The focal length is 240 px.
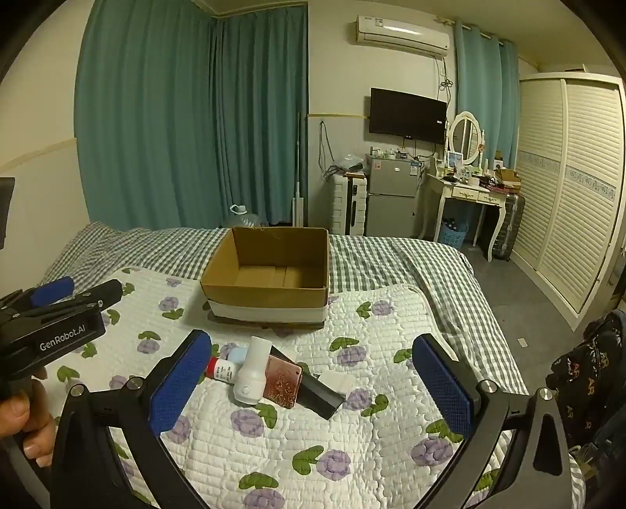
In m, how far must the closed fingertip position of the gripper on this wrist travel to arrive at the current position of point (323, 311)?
0.282

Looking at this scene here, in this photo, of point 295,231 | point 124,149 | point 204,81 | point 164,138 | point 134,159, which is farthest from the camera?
point 204,81

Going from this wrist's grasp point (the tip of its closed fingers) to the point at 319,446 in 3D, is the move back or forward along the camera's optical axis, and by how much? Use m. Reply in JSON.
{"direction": "forward", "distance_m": 0.111}

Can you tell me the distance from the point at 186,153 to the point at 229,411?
1898mm

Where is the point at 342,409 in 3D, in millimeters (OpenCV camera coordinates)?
(43, 207, 295)

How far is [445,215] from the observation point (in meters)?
1.979

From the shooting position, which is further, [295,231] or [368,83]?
[368,83]

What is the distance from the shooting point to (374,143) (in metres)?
1.935

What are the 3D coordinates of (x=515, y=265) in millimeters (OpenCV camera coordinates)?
(2046, 29, 1797)

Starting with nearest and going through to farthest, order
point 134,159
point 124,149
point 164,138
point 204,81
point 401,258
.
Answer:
point 401,258 < point 124,149 < point 134,159 < point 164,138 < point 204,81

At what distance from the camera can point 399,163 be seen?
1.686 meters

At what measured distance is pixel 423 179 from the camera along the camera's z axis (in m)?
1.978

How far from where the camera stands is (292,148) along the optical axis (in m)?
2.089

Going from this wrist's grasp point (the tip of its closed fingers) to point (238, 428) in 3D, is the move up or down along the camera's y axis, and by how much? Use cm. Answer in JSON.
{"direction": "down", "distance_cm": 18.1}

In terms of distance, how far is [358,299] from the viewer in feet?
1.606

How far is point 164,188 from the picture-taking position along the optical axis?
54.51 inches

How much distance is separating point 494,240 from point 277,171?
2196 millimetres

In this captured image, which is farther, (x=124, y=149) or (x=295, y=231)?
(x=124, y=149)

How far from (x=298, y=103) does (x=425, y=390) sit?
229.1 centimetres

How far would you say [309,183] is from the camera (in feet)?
7.261

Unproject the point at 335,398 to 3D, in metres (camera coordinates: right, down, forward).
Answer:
(0.032, 0.189, 0.298)

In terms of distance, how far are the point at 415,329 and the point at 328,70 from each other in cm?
221.7

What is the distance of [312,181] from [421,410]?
7.138 feet

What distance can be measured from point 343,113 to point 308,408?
219.7cm

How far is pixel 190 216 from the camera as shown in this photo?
1778 mm

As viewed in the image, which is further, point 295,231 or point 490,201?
point 490,201

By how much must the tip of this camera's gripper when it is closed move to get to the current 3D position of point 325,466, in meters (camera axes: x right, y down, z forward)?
(0.014, 0.209, 0.085)
